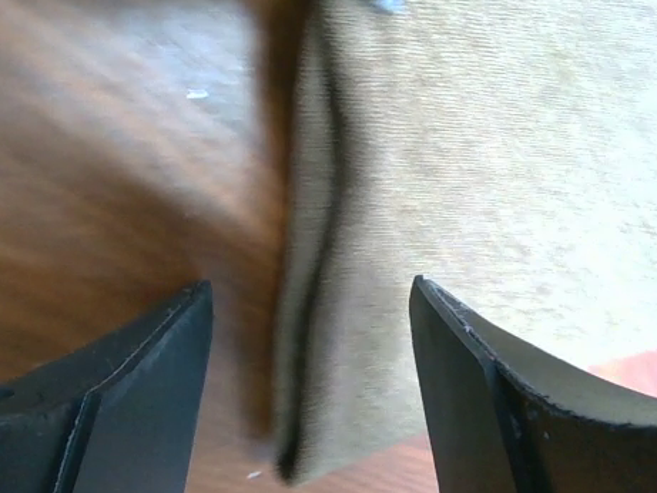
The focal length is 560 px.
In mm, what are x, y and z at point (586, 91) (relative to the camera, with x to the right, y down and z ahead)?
(94, -56, 203)

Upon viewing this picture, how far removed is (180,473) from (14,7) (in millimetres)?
103

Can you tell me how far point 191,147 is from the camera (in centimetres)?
14.0

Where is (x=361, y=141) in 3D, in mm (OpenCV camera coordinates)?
(9, -31, 164)

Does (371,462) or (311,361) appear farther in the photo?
(371,462)

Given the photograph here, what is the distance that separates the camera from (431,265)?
19.4 centimetres

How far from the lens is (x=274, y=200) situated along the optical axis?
15.6 cm

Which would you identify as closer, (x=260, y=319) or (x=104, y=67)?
(x=104, y=67)

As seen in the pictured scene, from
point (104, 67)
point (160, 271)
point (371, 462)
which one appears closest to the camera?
point (104, 67)

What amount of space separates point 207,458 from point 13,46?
0.416ft

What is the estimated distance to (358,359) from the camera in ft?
0.62

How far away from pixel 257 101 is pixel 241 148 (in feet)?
0.04

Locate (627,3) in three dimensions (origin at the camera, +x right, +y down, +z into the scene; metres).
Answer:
(0.107, -0.087, 0.199)

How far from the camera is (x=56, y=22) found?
0.383 ft

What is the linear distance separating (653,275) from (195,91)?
22.7cm

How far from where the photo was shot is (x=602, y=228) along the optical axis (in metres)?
0.23

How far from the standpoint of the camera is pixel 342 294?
0.18 meters

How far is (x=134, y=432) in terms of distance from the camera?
0.09m

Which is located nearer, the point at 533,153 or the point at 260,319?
the point at 260,319

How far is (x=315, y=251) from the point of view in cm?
16.9

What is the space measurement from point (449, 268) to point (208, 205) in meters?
0.09

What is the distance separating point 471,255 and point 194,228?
102 mm

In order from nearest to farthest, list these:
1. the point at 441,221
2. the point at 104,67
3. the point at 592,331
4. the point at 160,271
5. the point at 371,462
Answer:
the point at 104,67 < the point at 160,271 < the point at 441,221 < the point at 371,462 < the point at 592,331
